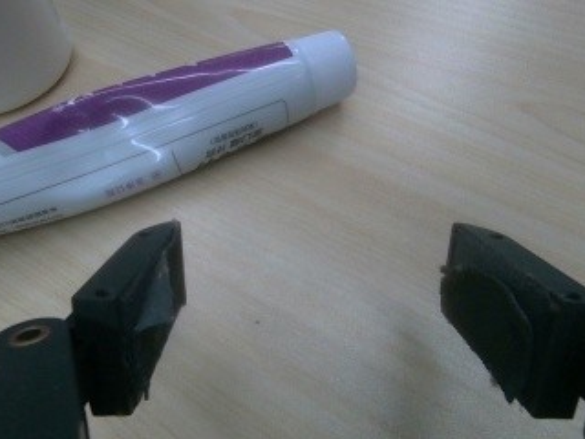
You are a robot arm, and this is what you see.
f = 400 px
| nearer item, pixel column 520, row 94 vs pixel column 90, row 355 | pixel column 90, row 355 |
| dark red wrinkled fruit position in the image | dark red wrinkled fruit not visible |
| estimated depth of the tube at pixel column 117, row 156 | 13.1 cm |
